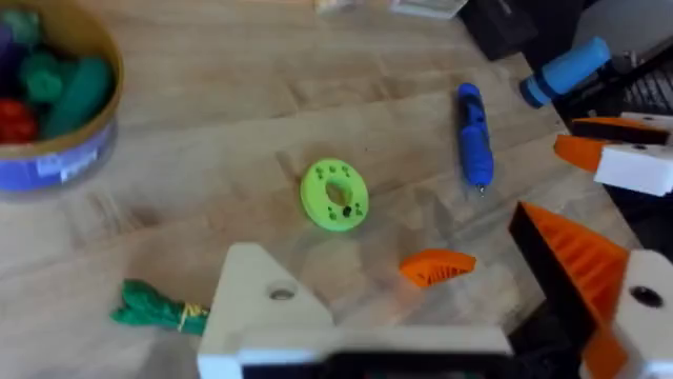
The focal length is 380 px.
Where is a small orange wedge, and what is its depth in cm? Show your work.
Position in the image: (436, 266)
Endpoints: (432, 248), (443, 281)
Span in the image = sqrt((443 - 432)^2 + (281 - 248)^2) = 35 px
Physical span: about 4.3 cm
Distance from the camera = focal length * physical span / span in the image = 380 * 4.3 / 35 = 46.7 cm
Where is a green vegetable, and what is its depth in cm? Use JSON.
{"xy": [153, 308], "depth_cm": 31.2}
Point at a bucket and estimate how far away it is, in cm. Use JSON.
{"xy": [63, 163], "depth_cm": 28.3}
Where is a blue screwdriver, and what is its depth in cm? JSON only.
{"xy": [474, 134], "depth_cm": 62.6}
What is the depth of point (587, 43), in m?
0.748
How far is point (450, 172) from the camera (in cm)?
61.5
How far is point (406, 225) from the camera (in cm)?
52.0
